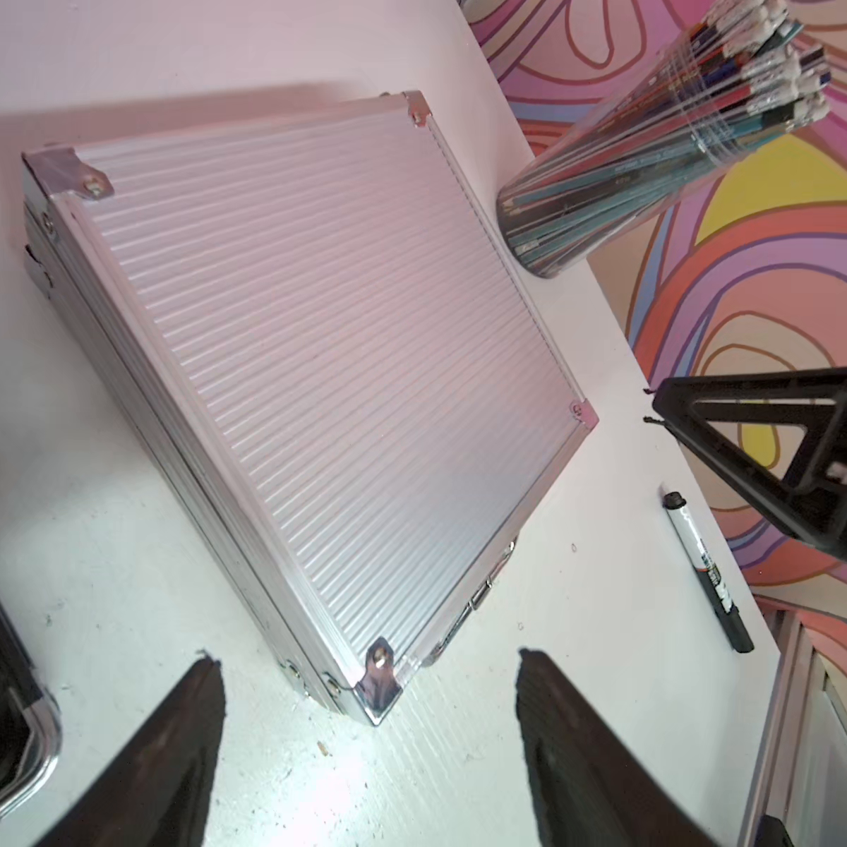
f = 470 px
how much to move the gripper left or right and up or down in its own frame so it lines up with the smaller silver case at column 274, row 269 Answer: It's 34 mm left and 53 mm up.
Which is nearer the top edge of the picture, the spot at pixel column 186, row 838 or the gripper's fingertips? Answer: The gripper's fingertips are nearer the top of the picture than the spot at pixel column 186, row 838.
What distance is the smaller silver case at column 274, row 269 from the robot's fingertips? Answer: Around 141 mm, I'd say.
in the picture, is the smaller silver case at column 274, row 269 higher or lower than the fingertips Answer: The smaller silver case at column 274, row 269 is higher in the picture.
